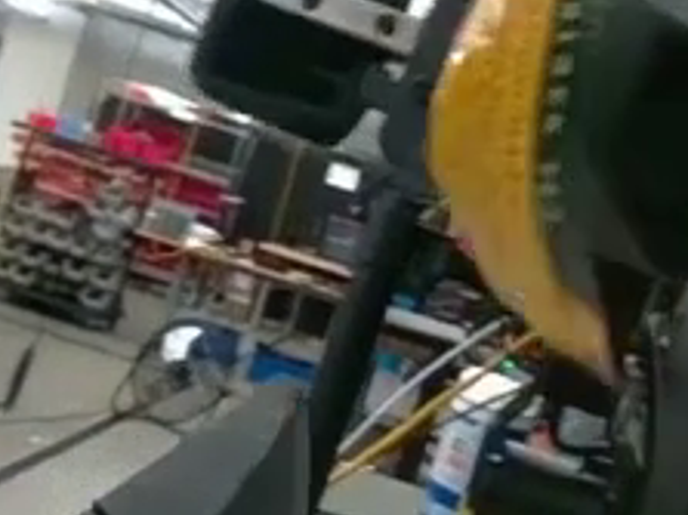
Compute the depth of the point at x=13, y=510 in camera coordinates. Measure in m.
3.51
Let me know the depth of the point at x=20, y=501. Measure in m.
3.61
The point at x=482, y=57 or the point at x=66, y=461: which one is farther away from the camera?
point at x=66, y=461
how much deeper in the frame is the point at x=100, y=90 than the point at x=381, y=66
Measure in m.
5.14
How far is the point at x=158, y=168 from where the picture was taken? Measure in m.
5.30
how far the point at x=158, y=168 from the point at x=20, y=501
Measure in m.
2.15
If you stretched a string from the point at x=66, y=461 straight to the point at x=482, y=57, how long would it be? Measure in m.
4.23
